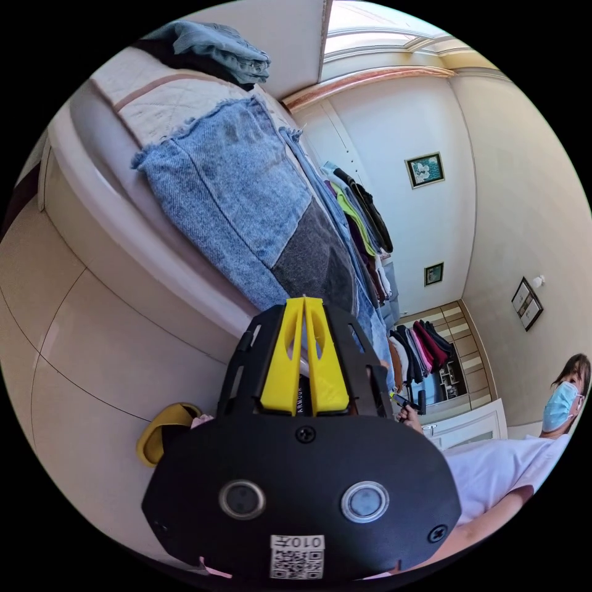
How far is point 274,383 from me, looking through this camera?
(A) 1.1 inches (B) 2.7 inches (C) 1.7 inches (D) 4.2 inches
(B)
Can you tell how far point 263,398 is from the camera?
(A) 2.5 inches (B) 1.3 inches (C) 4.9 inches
(A)
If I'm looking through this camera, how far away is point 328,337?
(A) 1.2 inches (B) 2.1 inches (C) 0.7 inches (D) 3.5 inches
(D)
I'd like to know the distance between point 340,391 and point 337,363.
0.6 inches
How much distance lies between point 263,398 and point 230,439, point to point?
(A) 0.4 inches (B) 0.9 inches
(B)
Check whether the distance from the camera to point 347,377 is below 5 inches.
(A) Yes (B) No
(A)
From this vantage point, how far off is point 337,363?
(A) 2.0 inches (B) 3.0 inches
(B)
